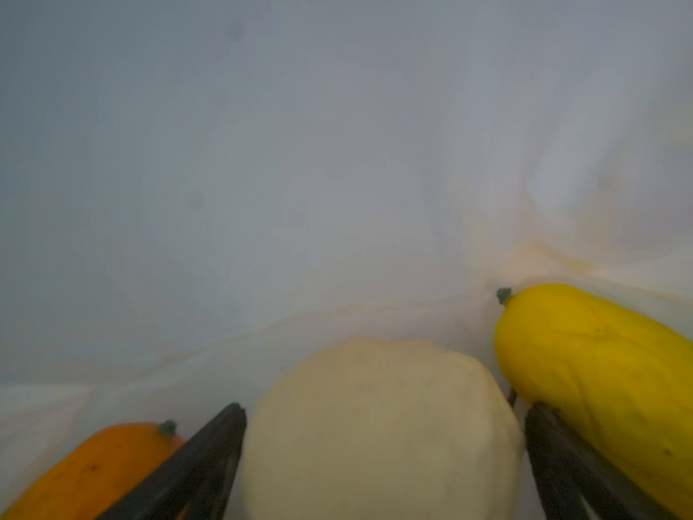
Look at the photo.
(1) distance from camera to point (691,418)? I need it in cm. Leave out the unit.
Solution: 6.7
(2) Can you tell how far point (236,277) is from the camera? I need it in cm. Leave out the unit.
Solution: 16.6
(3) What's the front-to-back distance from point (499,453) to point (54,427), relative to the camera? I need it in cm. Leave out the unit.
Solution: 7.3
